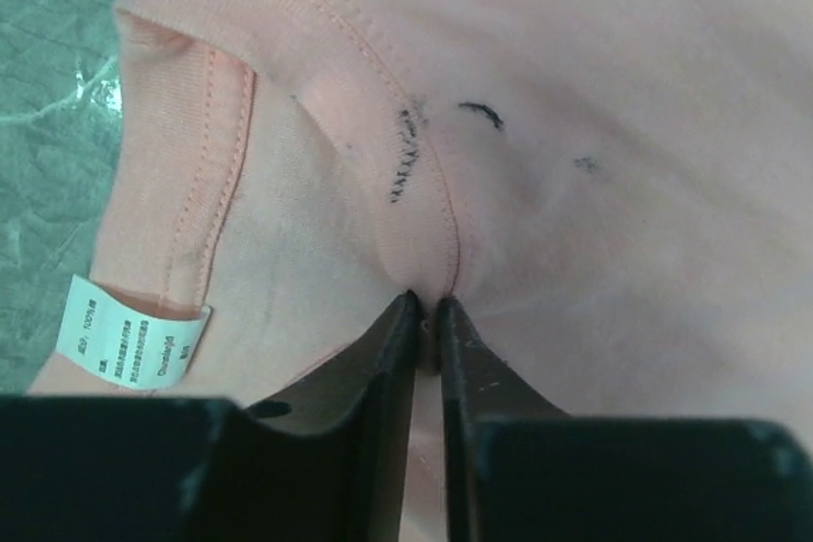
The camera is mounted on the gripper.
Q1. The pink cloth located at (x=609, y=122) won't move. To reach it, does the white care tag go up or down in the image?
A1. up

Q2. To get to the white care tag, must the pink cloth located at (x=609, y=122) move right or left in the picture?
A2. left

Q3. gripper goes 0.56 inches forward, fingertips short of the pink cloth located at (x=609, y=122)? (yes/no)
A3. yes

